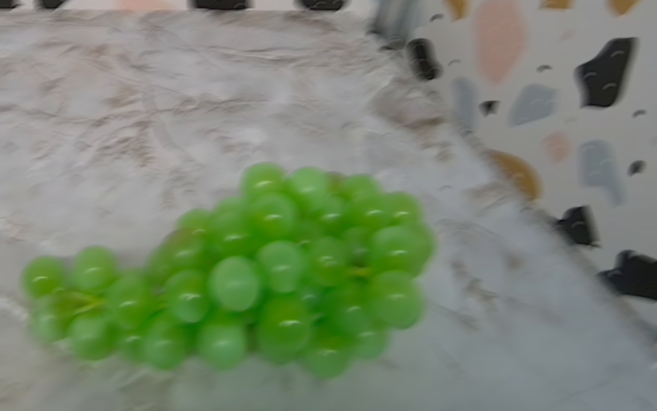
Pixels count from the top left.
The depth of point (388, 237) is 22 centimetres.
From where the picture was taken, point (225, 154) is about 32 centimetres away.
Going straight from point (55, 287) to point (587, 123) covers 34 centimetres.
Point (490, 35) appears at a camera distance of 47 centimetres.
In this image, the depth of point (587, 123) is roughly 41 centimetres.
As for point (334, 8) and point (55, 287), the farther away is point (334, 8).
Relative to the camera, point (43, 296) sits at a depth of 20 centimetres.
